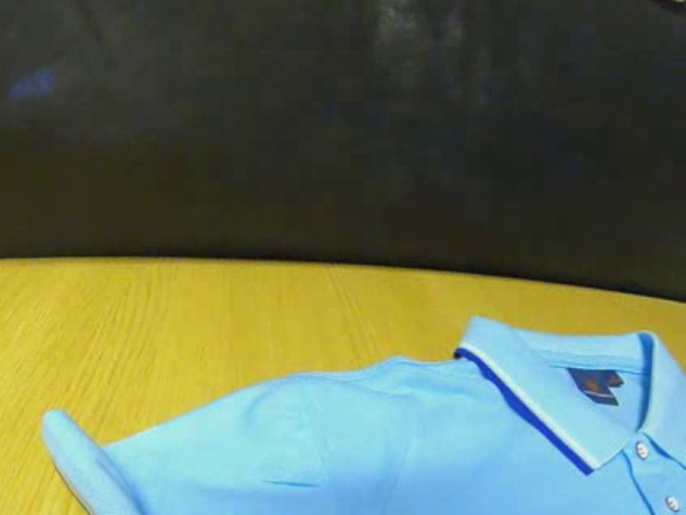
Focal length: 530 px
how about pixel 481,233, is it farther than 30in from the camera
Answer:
No
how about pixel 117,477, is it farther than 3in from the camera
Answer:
Yes
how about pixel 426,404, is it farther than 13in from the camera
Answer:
No
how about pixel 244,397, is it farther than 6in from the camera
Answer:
Yes
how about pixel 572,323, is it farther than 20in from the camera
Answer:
No
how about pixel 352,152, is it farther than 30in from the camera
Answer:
No
